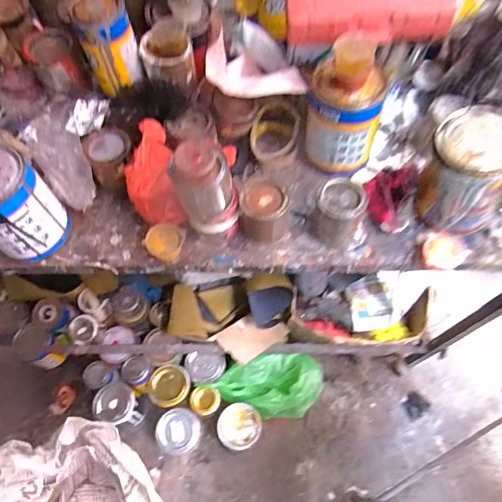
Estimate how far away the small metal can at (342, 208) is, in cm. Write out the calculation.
Edges: (349, 179), (328, 246)
Real size ≈ 9.9 cm
Apparent size = √((349 − 328)² + (246 − 179)²) = 70 px
Focal length ≈ 410 px
Distance from the camera = focal length × real size ÷ apparent size = 410 × 9.9 ÷ 70 = 58.0 cm
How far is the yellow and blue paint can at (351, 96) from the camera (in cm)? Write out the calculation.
Edges: (360, 35), (329, 173)
Real size ≈ 20.4 cm
Apparent size = √((360 − 329)² + (173 − 35)²) = 141 px
Distance from the camera = focal length × real size ÷ apparent size = 410 × 20.4 ÷ 141 = 59.3 cm
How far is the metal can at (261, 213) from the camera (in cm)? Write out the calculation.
Edges: (264, 177), (264, 242)
Real size ≈ 9.2 cm
Apparent size = 242 − 177 = 65 px
Distance from the camera = focal length × real size ÷ apparent size = 410 × 9.2 ÷ 65 = 58.0 cm
